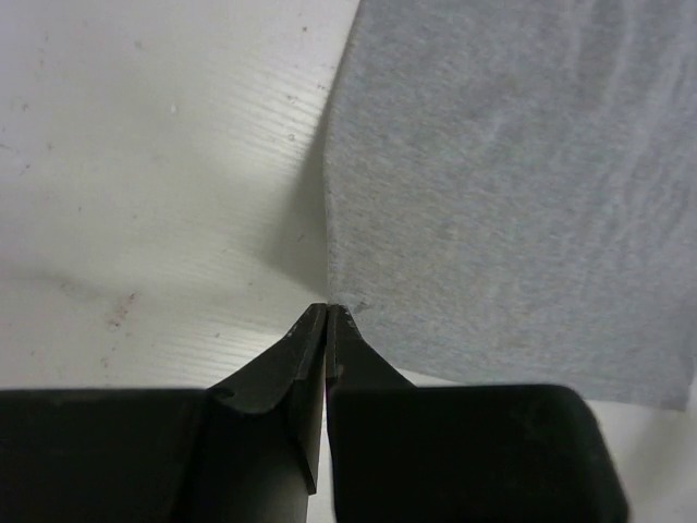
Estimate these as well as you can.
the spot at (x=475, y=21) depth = 8.3 inches.
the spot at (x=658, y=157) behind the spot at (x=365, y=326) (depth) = 2.3 inches.
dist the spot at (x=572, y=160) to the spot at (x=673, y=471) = 12.6 inches.
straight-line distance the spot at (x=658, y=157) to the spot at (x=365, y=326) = 9.2 inches.
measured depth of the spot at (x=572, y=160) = 10.0 inches.
